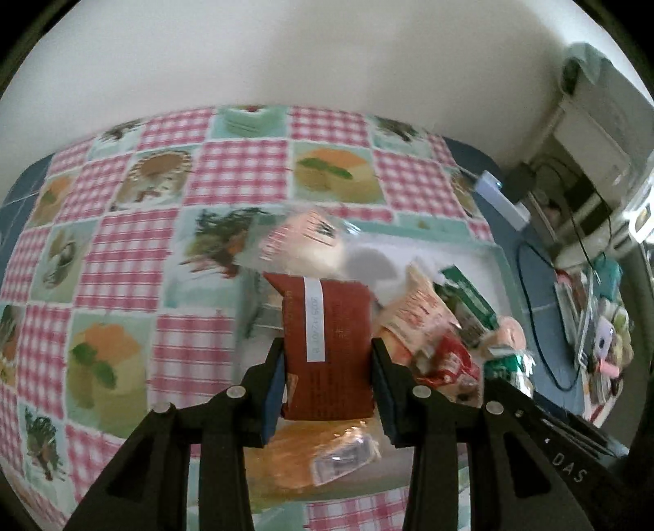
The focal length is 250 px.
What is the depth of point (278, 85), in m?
0.328
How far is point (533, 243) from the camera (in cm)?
34.2
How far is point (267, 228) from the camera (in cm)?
22.4
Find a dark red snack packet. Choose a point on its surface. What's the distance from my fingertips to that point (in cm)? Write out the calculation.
Where the fingertips would meet: at (325, 345), depth ≈ 13.1 cm
Dark red snack packet: at (328, 332), depth ≈ 10.3 cm
Ahead = object depth - fingertip depth = 10.3 - 13.1 = -2.8 cm
Right of the fingertips ≈ 0.1 cm
Down from the fingertips ≈ -1.3 cm
Distance = sqrt(ahead^2 + right^2 + down^2) = sqrt((-2.8)^2 + 0.1^2 + (-1.3)^2) = 3.1 cm
